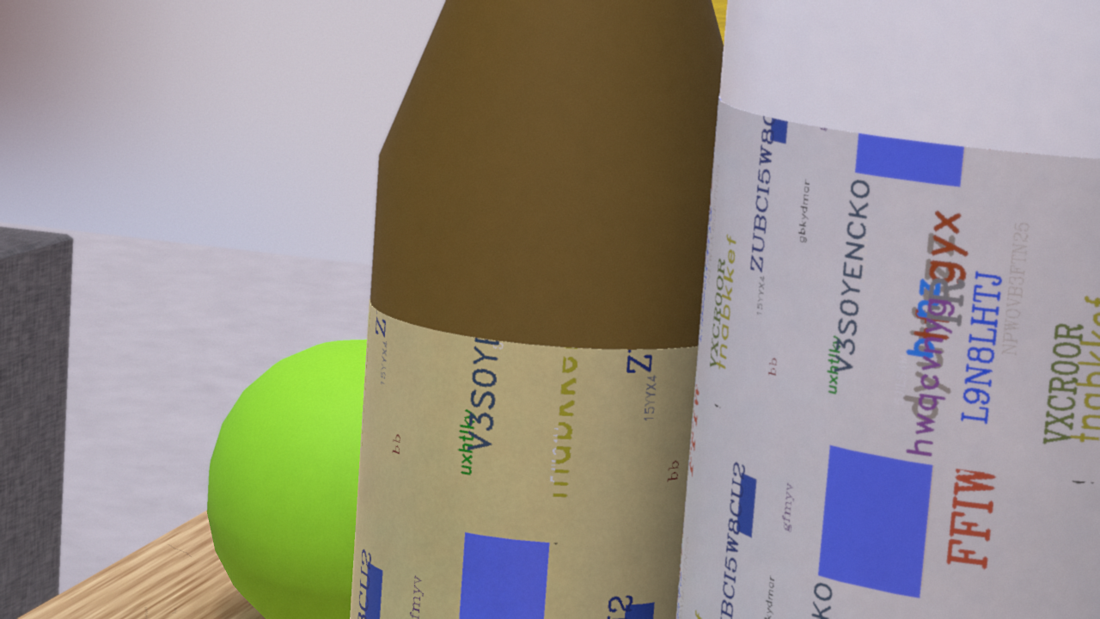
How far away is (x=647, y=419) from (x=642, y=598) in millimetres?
28

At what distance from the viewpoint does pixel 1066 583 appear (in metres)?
0.328

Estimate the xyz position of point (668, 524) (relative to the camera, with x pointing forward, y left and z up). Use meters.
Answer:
(0.401, -0.018, -0.032)

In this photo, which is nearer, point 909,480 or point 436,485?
point 909,480

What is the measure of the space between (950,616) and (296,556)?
0.278 m

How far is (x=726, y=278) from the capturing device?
1.157 ft

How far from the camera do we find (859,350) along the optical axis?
1.088 feet

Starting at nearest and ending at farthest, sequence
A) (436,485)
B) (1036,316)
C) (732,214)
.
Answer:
(1036,316) → (732,214) → (436,485)

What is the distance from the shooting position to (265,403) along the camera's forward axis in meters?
0.599

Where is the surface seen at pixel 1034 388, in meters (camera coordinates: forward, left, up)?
(0.324, -0.059, -0.010)

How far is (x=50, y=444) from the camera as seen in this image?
231.8 cm

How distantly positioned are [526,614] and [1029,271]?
11.0 cm

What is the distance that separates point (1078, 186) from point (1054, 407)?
0.027m

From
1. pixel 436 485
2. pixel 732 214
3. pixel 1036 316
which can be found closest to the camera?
pixel 1036 316

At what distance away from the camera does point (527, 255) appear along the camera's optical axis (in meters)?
0.388

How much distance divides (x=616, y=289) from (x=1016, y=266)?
0.082 metres

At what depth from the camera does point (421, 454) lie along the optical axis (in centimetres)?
40.0

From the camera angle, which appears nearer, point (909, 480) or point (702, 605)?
point (909, 480)

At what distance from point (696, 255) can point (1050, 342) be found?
0.083 m

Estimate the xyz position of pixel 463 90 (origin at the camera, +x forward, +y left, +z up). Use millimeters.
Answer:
(395, 13, 33)

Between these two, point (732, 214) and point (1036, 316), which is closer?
point (1036, 316)

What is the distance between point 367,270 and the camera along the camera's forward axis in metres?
5.256

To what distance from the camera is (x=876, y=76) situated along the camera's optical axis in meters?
0.327
